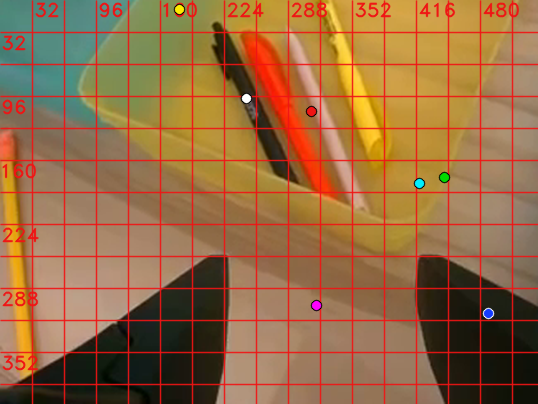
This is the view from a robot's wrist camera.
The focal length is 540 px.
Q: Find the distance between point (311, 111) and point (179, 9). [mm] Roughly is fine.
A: 104
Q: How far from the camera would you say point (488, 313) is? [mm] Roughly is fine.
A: 78
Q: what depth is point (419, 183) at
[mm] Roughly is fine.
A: 290
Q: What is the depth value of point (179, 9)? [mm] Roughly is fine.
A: 328
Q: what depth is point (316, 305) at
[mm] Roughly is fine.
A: 276
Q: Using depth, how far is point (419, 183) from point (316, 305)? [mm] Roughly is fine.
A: 86
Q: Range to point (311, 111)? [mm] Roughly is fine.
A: 319
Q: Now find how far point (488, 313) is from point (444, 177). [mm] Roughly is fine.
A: 219
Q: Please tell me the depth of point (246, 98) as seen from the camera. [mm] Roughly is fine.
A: 322
